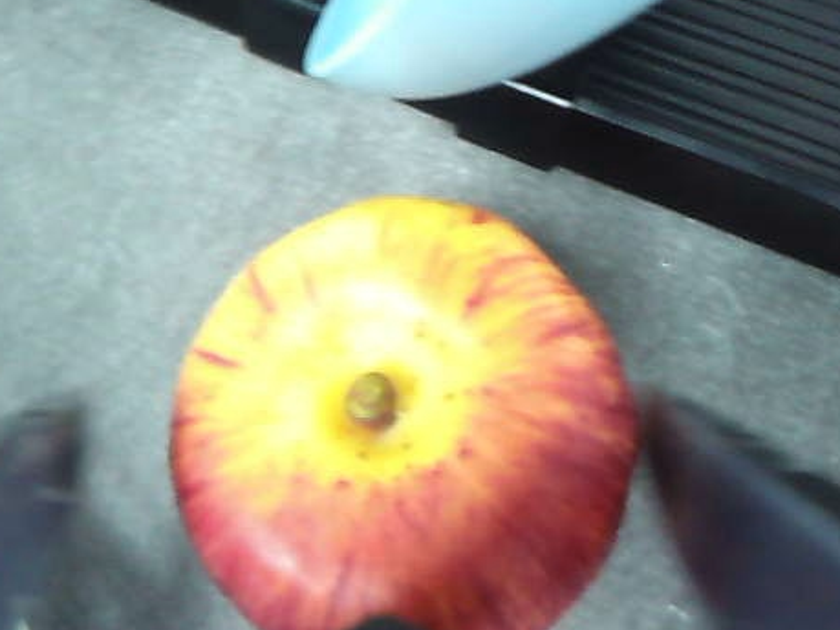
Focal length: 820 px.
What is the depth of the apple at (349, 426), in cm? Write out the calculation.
Physical span ≈ 6.2 cm
Opposite edges: (173, 410), (633, 454)
Span in the image = √((633 − 173)² + (454 − 410)²) = 462 px
Depth = focal length × physical span / span in the image = 820 × 6.2 / 462 = 11.0 cm
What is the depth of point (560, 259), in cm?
17.9
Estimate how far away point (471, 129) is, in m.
0.186
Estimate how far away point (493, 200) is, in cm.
18.5
